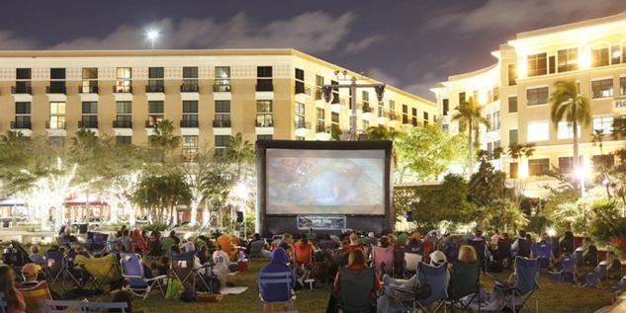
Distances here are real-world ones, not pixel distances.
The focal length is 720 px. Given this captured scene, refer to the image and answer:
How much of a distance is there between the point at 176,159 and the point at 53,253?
3643 centimetres

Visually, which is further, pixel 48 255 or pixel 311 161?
pixel 311 161

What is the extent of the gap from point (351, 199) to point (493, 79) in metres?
39.0

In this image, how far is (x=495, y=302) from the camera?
37.5 feet

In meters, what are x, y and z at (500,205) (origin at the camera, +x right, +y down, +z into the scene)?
(8.59, 2.26, 33.09)

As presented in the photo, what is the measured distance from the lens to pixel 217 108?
207 ft

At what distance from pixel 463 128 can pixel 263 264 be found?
44.1 metres

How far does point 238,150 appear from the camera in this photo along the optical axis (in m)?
57.4

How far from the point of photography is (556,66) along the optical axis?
52125 mm

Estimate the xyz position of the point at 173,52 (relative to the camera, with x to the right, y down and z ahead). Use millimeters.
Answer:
(-12172, -9065, 63219)

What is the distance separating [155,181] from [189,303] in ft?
74.1

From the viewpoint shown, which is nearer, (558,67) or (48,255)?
(48,255)

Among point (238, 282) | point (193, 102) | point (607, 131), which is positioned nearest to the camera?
point (238, 282)

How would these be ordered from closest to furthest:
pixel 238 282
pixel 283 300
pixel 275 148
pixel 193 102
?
1. pixel 283 300
2. pixel 238 282
3. pixel 275 148
4. pixel 193 102

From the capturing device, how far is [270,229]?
27172 millimetres

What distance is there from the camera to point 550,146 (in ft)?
169

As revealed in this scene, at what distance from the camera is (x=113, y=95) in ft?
207

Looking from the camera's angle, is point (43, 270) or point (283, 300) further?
point (43, 270)

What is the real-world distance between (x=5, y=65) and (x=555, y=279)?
5841 cm

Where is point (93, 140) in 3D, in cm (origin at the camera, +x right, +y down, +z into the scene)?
(-1540, -111, 5081)

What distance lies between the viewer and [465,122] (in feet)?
192

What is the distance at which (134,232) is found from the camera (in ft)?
75.1

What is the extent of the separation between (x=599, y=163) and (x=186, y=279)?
30639 millimetres
